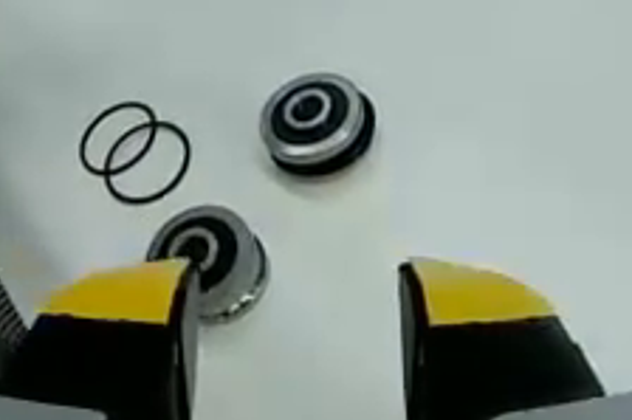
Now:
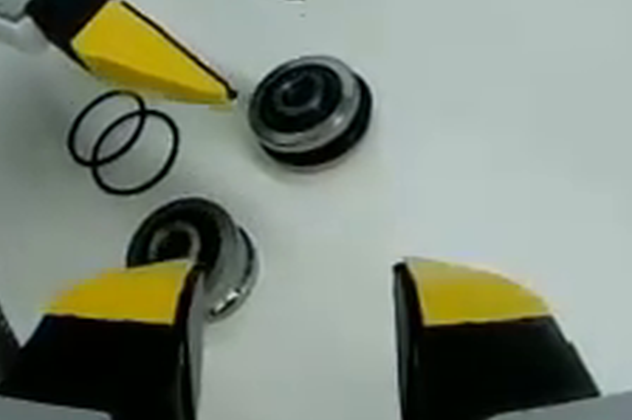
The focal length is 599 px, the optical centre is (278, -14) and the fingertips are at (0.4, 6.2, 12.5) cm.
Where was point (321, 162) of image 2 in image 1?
[329, 173]
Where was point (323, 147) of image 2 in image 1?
[330, 160]
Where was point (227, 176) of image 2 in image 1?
[238, 185]
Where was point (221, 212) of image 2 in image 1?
[235, 219]
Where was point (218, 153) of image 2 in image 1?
[230, 164]
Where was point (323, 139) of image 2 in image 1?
[330, 152]
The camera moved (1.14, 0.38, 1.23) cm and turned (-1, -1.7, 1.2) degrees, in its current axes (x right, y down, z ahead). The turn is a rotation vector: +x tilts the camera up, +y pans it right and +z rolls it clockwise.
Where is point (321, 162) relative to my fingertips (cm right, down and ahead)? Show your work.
In image 1: (329, 173)
Lens distortion: small
With the camera's turn undone = (329, 173) rotated by (1, 1.7, -1.2) degrees = (350, 161)
Shift in x = 350 - 321 = 29 px
Pixels from centre = 350 - 278 = 72 px
Depth = (focal length * move right - pixels from centre * move ahead) / shift = (599 * 1.14 - 72 * 1.23) / 29 = (682.86 - 88.56) / 29 = 594.3 / 29 = 20.5 cm
Right of the camera ≈ 1.5 cm
Down from the camera ≈ 6.3 cm
Offset = (right, down, depth) - fingertips = (1.5, 6.3, 20.5) - (0.4, 6.2, 12.5) = (1.1, 0.1, 8.0) cm
Between the fingers? no
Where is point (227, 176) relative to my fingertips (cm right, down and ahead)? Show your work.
In image 1: (238, 185)
Lens distortion: small
With the camera's turn undone = (238, 185) rotated by (1, 1.7, -1.2) degrees = (260, 174)
Shift in x = 260 - 227 = 33 px
Pixels from centre = 260 - 278 = -18 px
Depth = (focal length * move right - pixels from centre * move ahead) / shift = (599 * 1.14 - (-18) * 1.23) / 33 = (682.86 - (-22.14)) / 33 = 705 / 33 = 21.4 cm
Right of the camera ≈ -1.9 cm
Down from the camera ≈ 7.1 cm
Offset = (right, down, depth) - fingertips = (-1.9, 7.1, 21.4) - (0.4, 6.2, 12.5) = (-2.3, 0.9, 8.9) cm
Between the fingers? no
